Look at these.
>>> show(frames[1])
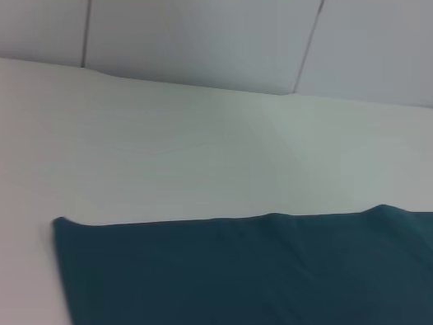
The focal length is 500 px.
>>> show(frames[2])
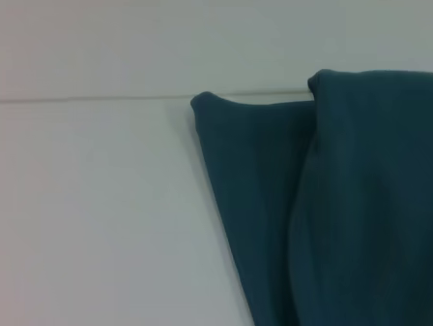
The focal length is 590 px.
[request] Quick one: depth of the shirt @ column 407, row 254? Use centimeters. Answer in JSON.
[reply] {"result_cm": 25.4}
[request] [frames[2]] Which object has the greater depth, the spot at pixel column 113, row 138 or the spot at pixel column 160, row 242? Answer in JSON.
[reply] {"result": "spot at pixel column 113, row 138"}
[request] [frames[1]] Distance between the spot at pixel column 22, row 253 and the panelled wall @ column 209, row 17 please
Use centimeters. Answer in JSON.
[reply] {"result_cm": 56.3}
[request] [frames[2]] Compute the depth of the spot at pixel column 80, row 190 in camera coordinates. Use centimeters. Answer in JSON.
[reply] {"result_cm": 26.6}
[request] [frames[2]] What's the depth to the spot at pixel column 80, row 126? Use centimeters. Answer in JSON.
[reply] {"result_cm": 29.4}
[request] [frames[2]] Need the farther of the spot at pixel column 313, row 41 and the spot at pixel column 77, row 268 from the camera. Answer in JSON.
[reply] {"result": "spot at pixel column 313, row 41"}
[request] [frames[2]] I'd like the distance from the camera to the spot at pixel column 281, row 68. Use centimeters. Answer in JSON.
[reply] {"result_cm": 34.8}
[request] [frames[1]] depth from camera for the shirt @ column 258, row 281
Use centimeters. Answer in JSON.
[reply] {"result_cm": 43.2}
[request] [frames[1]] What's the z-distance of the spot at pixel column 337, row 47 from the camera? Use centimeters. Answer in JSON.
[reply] {"result_cm": 94.3}
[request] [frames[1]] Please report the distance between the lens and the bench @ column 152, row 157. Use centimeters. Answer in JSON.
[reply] {"result_cm": 59.0}
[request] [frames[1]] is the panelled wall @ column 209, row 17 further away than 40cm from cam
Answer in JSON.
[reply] {"result": true}
